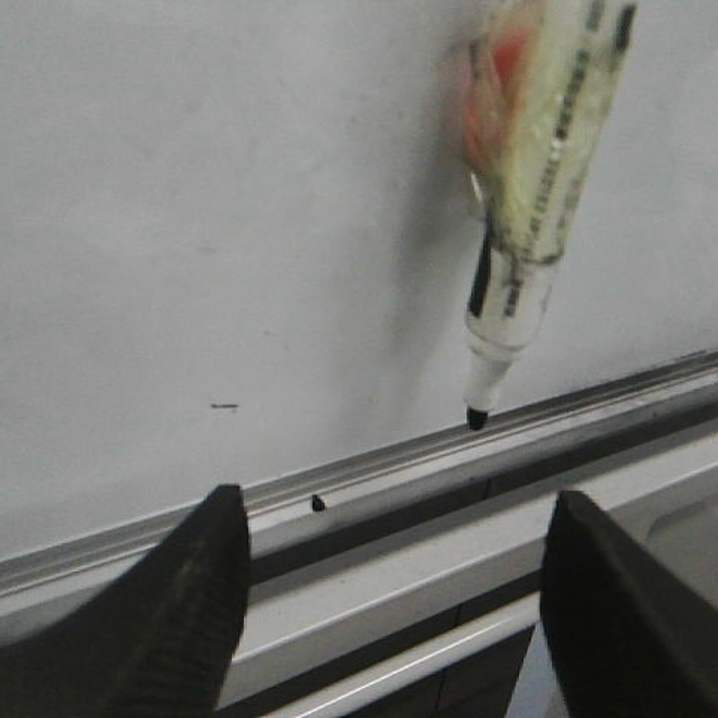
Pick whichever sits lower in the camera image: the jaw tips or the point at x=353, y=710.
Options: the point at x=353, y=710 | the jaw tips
the point at x=353, y=710

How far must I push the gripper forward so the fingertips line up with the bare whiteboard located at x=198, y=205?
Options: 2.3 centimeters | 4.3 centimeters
2.3 centimeters

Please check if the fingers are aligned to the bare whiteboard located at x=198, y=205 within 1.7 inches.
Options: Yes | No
No

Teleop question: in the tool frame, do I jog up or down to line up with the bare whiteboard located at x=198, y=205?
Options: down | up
up

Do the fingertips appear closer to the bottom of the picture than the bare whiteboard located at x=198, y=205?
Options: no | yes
yes

